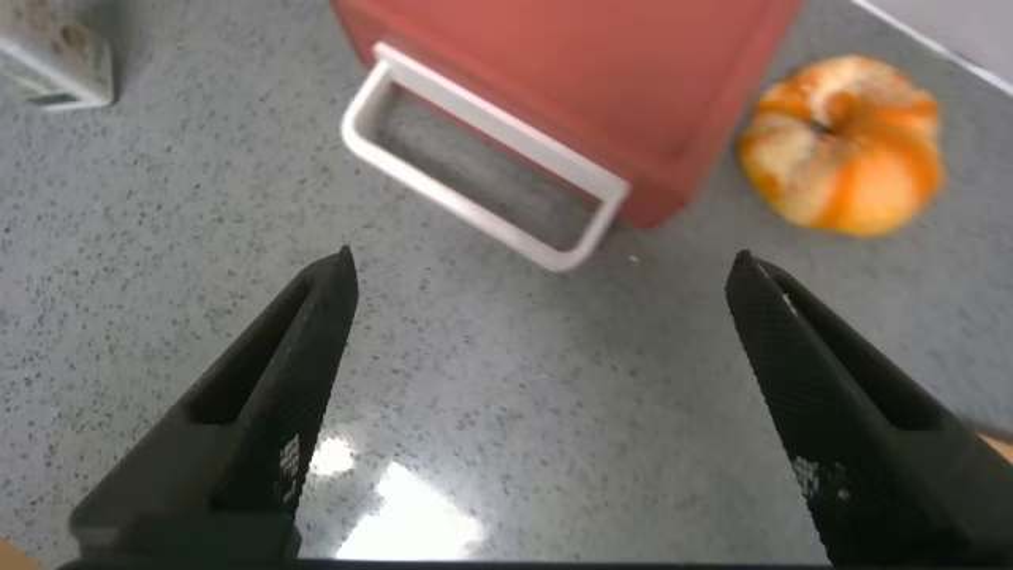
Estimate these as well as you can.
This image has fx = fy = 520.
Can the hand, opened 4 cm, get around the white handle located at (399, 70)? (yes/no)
no
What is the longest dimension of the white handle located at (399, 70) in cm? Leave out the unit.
14.9
